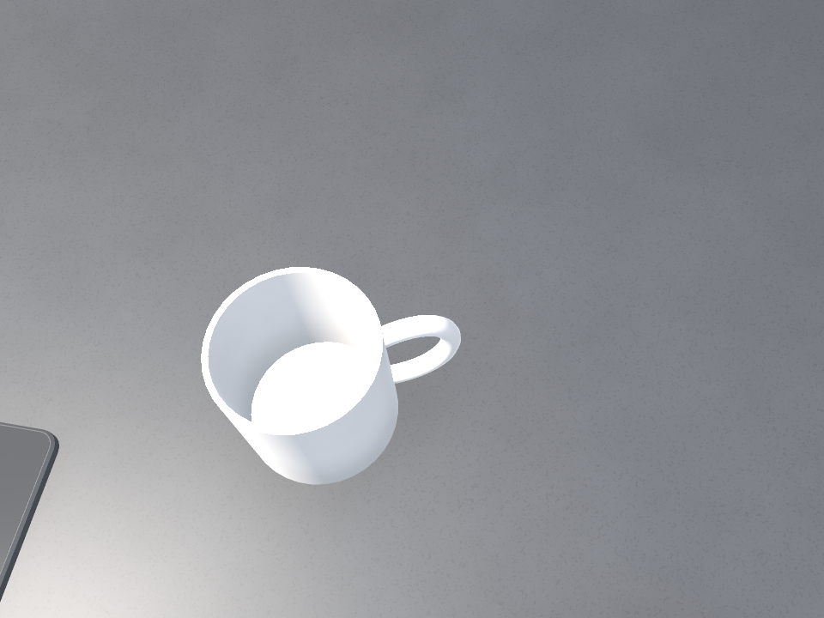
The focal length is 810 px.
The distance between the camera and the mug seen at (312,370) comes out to 0.436 m.
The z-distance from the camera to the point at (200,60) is 0.547 m.
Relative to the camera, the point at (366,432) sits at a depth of 0.376 m.
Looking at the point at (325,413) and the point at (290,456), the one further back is the point at (325,413).
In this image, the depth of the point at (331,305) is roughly 0.400 m.
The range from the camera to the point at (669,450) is 0.408 m.
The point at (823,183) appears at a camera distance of 0.471 m.
